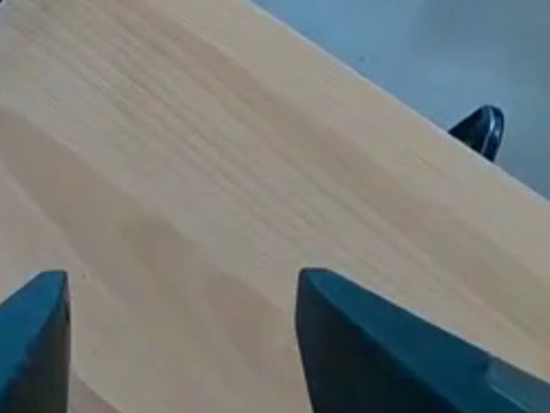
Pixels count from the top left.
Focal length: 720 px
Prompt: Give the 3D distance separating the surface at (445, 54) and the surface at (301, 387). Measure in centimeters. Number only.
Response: 127

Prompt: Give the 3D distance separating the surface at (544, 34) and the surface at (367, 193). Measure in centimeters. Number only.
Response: 133

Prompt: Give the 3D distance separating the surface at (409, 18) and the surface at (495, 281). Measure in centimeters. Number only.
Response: 123

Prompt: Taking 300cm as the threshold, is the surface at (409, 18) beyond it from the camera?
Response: no

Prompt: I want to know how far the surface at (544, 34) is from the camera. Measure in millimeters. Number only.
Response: 1550

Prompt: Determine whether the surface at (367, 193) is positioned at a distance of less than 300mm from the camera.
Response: no

